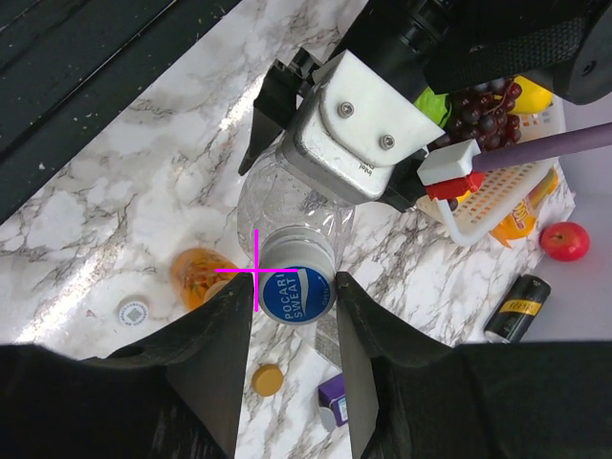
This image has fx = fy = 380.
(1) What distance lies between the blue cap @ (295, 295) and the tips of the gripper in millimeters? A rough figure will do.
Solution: 9 mm
